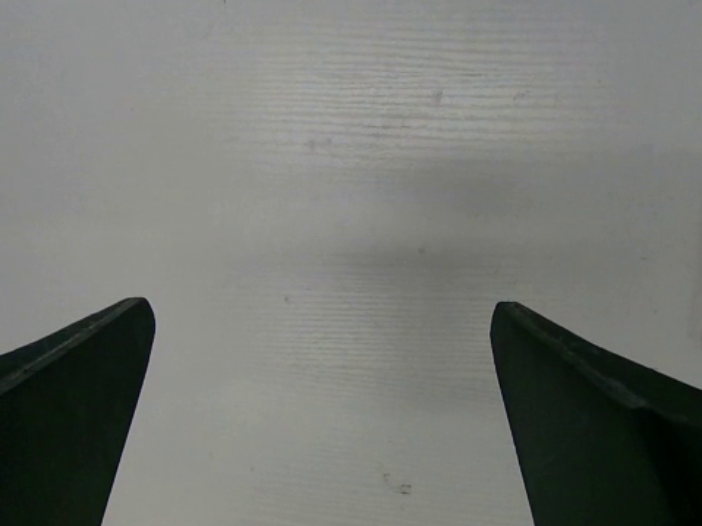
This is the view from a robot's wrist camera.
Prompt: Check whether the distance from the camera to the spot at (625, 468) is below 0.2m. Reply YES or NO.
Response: YES

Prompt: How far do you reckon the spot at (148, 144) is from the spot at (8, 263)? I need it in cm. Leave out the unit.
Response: 11.4

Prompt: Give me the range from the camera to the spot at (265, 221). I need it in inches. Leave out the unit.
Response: 11.5

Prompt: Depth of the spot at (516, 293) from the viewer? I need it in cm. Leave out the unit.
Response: 27.9

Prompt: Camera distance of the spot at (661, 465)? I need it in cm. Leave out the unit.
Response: 7.2

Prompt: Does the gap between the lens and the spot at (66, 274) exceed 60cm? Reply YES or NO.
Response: NO

